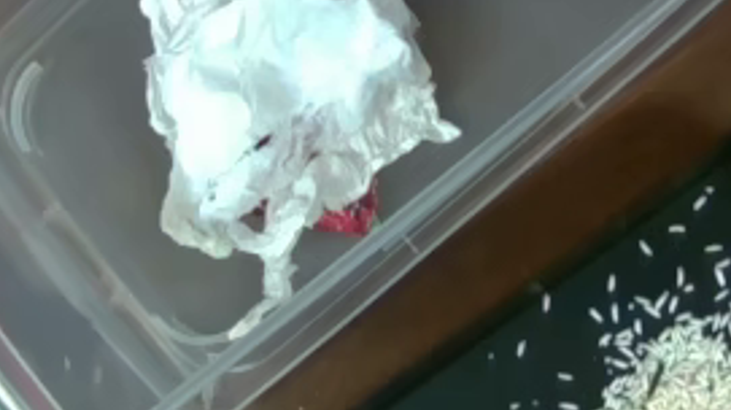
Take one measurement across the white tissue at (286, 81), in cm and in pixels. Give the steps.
Physical size ≈ 10.0 cm
Edge pixels: (160, 131), (414, 32)
Size in pixels = √((414 − 160)² + (131 − 32)²) = 273 px
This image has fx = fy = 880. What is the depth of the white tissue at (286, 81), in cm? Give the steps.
Depth = focal length × physical size ÷ size in pixels = 880 × 10.0 ÷ 273 = 32.2 cm
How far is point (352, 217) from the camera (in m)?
0.34
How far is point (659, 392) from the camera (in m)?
0.33
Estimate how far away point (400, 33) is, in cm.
31.2
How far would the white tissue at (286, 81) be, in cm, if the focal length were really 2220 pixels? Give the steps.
Depth = focal length × physical size ÷ size in pixels = 2220 × 10.0 ÷ 273 = 81.3 cm
